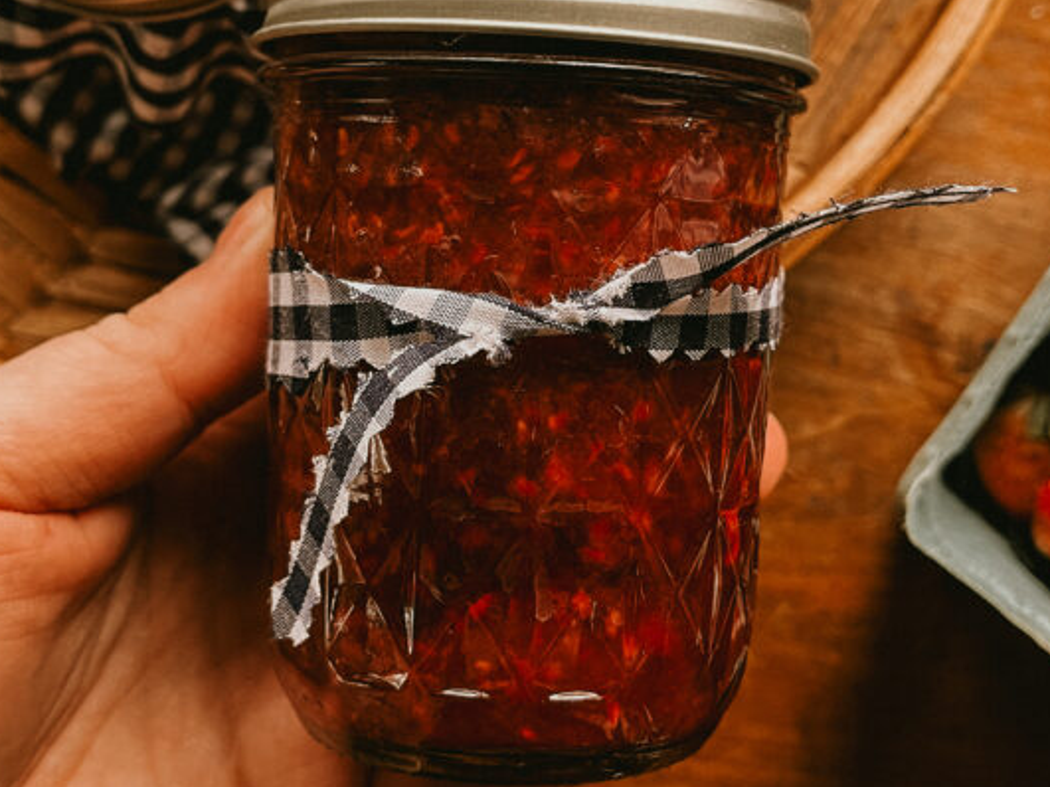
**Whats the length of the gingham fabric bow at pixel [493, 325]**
89 mm

